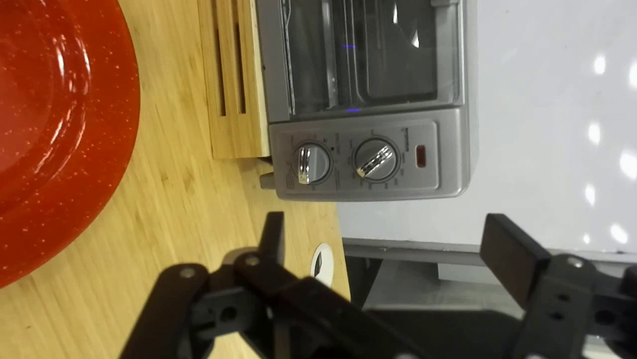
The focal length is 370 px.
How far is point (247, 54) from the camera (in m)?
0.345
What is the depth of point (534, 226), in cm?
76.2
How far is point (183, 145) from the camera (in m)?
0.348
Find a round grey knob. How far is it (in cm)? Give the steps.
Pixel: (312, 168)
Opposite edges: (312, 143), (314, 183)
Apparent span = √((314 - 312)² + (183 - 143)²) = 40 px
True span ≈ 3.8 cm
Distance from the camera = focal length × true span / apparent span = 370 × 3.8 / 40 = 35.1 cm
